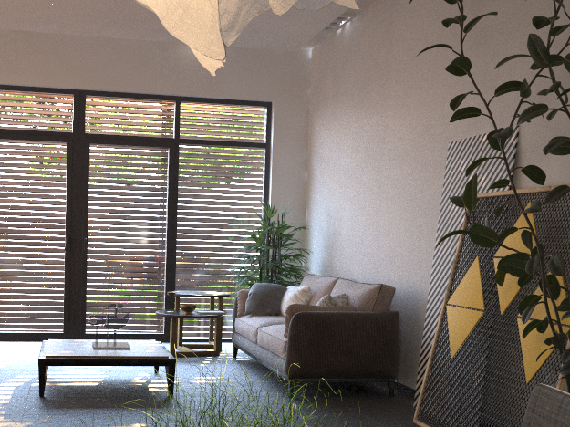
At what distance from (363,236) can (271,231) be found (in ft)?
4.61

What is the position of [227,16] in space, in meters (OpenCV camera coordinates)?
(-0.10, -0.32, 1.37)

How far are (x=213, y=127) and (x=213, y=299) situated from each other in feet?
6.81

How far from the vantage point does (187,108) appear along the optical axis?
31.8 ft

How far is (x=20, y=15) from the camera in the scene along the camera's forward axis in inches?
320

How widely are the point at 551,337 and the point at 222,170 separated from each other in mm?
6112

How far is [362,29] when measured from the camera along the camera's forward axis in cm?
825

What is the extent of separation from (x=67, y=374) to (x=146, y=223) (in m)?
2.91

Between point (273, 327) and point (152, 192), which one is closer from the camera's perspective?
point (273, 327)

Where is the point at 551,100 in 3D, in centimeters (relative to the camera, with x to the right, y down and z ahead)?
(158, -66, 504)

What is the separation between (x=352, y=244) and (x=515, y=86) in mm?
4052

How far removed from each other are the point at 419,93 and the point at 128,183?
398 cm

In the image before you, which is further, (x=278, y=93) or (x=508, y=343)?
(x=278, y=93)

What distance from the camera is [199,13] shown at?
103cm

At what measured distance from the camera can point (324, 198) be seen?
9176mm

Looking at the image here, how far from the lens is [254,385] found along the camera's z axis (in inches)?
268

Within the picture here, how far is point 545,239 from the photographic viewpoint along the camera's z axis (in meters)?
4.99

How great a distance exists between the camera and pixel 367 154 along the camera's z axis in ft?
26.1

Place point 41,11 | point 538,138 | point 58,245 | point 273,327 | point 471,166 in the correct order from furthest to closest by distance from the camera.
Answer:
point 58,245 > point 41,11 > point 273,327 > point 538,138 > point 471,166

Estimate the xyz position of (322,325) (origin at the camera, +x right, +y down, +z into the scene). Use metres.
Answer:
(0.29, 0.88, 6.33)

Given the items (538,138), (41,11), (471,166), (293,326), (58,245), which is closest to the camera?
(471,166)

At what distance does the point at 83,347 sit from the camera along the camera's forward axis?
652 centimetres

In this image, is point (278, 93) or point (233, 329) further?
point (278, 93)
